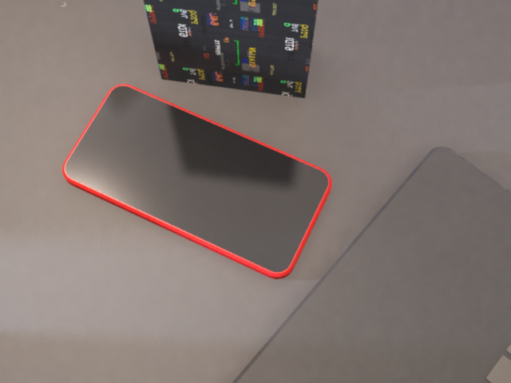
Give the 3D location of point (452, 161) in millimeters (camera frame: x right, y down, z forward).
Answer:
(114, -17, 429)

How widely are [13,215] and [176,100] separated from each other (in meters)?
0.119

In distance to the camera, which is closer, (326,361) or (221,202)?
(326,361)

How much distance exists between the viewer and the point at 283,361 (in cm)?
38.7

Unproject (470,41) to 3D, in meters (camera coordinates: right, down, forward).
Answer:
(0.138, -0.096, 0.473)

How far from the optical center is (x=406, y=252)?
1.340 ft

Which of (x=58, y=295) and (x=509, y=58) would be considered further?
(x=509, y=58)

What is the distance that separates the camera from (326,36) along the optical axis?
474mm

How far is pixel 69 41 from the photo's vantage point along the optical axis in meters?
0.472

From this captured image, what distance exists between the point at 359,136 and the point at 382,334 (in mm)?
123

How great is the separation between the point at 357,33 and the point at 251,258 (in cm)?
16.7

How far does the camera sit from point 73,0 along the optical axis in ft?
1.587

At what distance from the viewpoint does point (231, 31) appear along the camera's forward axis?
0.400 m

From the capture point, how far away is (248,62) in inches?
16.83

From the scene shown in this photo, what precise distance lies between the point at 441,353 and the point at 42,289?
8.67 inches

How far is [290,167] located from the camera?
1.415 ft

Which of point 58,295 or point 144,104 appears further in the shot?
point 144,104
